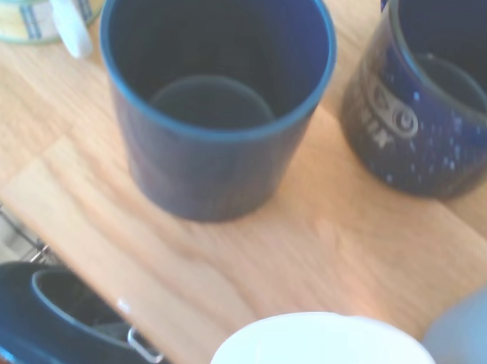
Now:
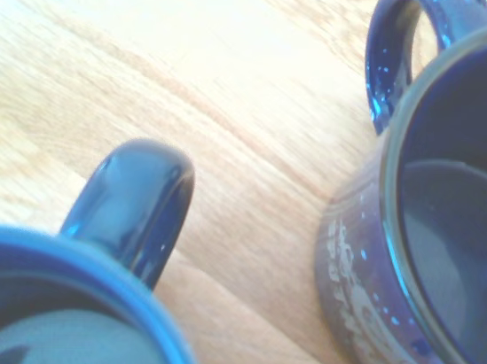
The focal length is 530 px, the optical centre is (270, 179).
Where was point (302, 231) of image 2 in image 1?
[344, 67]
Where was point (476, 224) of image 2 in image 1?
[455, 66]
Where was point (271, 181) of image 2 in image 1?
hidden
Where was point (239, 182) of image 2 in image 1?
hidden
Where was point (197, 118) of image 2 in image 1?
out of view
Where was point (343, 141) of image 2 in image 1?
[372, 21]
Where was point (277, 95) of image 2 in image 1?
out of view
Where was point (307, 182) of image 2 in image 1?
[348, 41]
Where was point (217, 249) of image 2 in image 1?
hidden
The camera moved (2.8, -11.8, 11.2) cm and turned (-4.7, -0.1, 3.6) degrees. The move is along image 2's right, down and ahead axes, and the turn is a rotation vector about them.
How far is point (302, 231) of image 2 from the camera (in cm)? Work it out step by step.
Match in image 1: (344, 67)
Lens distortion: small
Corrected for the turn = (344, 67) rotated by (4.7, 0.1, -3.6) degrees = (338, 16)
Disparity in y = 16 − 231 = -215 px
Pixels from centre = 16 − 179 = -163 px
Depth = (focal length × move down − pixels from centre × move ahead) ÷ disparity = (530 × (-11.8) − (-163) × 11.2) ÷ (-215) = (-6254 − (-1825.6)) ÷ (-215) = -4428.4 ÷ (-215) = 20.6 cm
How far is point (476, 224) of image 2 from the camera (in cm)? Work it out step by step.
Match in image 1: (455, 66)
Lens distortion: small
Corrected for the turn = (455, 66) rotated by (4.7, 0.1, -3.6) degrees = (451, 8)
Disparity in y = 8 − 224 = -216 px
Pixels from centre = 8 − 179 = -171 px
Depth = (focal length × move down − pixels from centre × move ahead) ÷ disparity = (530 × (-11.8) − (-171) × 11.2) ÷ (-216) = (-6254 − (-1915.2)) ÷ (-216) = -4338.8 ÷ (-216) = 20.1 cm
